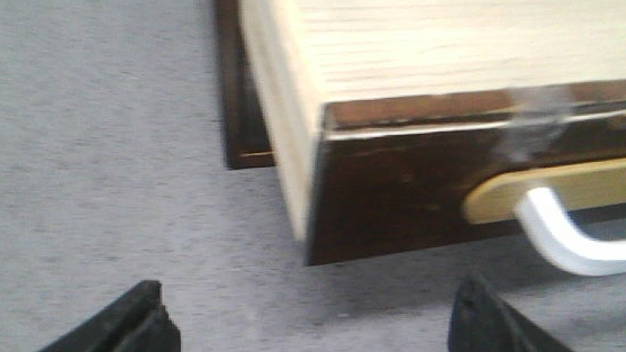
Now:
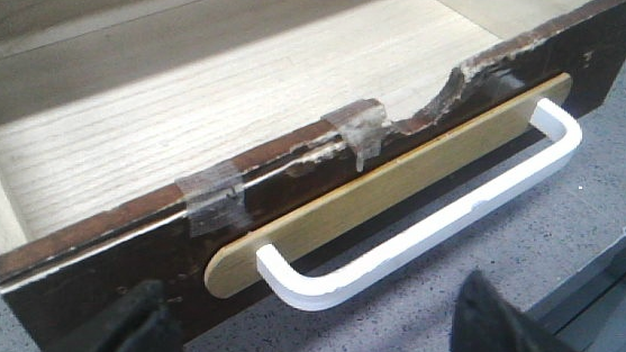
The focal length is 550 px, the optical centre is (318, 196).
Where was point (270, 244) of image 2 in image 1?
[546, 188]
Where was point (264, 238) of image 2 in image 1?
[545, 180]
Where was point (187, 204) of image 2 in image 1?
[510, 115]
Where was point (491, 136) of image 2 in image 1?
out of view
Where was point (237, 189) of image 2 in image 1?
[562, 119]
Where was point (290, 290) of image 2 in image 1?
[559, 243]
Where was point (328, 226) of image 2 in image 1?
[603, 191]
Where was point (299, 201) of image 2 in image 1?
[597, 154]
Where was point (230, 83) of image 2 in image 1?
[495, 11]
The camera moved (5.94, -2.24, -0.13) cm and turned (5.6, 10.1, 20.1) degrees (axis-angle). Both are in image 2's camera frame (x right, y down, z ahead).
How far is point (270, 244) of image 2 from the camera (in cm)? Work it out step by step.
In image 1: (546, 188)
Lens distortion: small
Without the rotation = (546, 188) rotated by (-5.6, -10.1, -20.1) degrees = (434, 183)
Parallax in x = 434 - 270 = 164 px
Pixels from centre = 434 - 318 = 116 px
Depth = (focal length * move right - pixels from centre * move ahead) / parallax = (550 * 5.94 - 116 * (-0.13)) / 164 = (3267 - (-15.08)) / 164 = 3282.08 / 164 = 20.0 cm
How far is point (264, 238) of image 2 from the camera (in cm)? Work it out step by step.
In image 1: (545, 180)
Lens distortion: small
Without the rotation = (545, 180) rotated by (-5.6, -10.1, -20.1) degrees = (430, 176)
Parallax in x = 430 - 264 = 166 px
Pixels from centre = 430 - 318 = 112 px
Depth = (focal length * move right - pixels from centre * move ahead) / parallax = (550 * 5.94 - 112 * (-0.13)) / 166 = (3267 - (-14.56)) / 166 = 3281.56 / 166 = 19.8 cm
